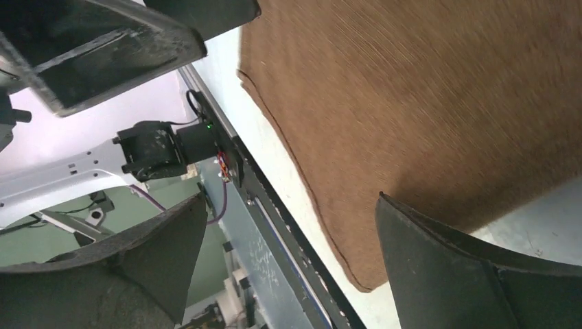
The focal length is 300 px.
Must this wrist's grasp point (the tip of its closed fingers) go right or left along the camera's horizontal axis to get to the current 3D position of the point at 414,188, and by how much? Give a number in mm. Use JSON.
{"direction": "right", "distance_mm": 63}

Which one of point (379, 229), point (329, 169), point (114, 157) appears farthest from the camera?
point (114, 157)

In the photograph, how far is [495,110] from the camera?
10.2cm

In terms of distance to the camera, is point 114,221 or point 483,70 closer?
point 483,70

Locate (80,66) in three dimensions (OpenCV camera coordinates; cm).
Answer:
(-10.6, -4.9, 14.6)

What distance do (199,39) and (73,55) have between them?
2.56 inches

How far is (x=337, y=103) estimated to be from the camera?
187mm

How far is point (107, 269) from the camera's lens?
0.227 feet

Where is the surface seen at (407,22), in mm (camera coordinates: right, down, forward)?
(48, -60, 123)

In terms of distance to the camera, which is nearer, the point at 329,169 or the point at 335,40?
the point at 335,40

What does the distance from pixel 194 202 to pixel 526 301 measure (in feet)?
0.383

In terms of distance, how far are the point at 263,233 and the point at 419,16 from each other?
40.3 cm

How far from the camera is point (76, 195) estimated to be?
0.417m

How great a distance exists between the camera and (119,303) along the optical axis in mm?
74

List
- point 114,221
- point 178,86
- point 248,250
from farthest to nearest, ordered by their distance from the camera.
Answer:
point 114,221 → point 178,86 → point 248,250

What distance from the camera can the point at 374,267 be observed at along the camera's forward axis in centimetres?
20.8

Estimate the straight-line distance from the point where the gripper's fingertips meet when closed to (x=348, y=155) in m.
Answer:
0.061

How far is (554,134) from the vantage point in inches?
3.53

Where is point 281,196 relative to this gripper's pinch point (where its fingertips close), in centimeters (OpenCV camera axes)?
(-1.3, 2.1, 20.1)

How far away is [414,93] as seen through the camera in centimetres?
13.1

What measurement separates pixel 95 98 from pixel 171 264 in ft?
0.342

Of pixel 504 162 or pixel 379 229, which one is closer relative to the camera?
pixel 504 162

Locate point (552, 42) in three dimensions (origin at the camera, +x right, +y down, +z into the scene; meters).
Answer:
(0.074, -0.035, 0.083)

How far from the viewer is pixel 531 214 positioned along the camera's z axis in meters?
0.108

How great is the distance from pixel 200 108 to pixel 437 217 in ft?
1.551

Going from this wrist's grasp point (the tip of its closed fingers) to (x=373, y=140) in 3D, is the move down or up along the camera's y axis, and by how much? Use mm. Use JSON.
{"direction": "up", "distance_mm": 31}

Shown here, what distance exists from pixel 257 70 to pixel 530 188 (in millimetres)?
244
